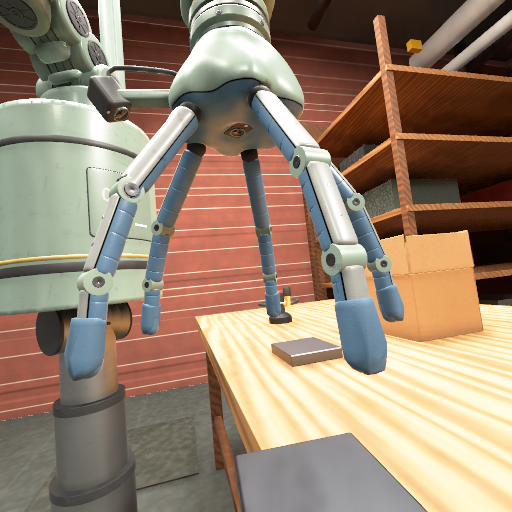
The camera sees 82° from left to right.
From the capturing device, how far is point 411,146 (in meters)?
2.118

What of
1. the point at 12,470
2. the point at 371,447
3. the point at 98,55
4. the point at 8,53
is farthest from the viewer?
the point at 8,53

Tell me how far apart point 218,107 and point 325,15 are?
4.322m

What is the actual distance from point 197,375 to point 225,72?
3115mm

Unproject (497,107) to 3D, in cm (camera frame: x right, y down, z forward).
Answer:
(221.7, -136.3, 267.4)

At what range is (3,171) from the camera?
45.8 centimetres

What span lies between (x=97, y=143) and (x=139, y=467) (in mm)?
1795

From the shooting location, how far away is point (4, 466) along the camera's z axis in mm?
1783

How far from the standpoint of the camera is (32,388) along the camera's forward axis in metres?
2.580

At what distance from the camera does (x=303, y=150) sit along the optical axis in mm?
126

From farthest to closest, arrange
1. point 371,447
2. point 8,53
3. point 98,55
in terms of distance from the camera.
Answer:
point 8,53 → point 98,55 → point 371,447

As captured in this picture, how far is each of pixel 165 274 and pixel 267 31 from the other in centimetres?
293.1

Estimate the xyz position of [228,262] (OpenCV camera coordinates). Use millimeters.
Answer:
(-296, 70, 3137)

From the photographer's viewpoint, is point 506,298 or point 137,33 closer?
point 506,298

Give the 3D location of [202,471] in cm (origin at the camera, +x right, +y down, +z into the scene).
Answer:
(-28.3, 113.9, 154.0)

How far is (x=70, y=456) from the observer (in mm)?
499

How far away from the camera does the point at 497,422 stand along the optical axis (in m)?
0.300

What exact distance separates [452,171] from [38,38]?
10.703ft

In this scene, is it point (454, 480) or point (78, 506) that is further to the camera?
point (78, 506)

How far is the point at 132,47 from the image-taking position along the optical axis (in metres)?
3.131

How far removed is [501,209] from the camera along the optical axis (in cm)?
224.5

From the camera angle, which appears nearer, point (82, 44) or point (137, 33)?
point (82, 44)

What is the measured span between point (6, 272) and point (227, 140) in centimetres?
43.4
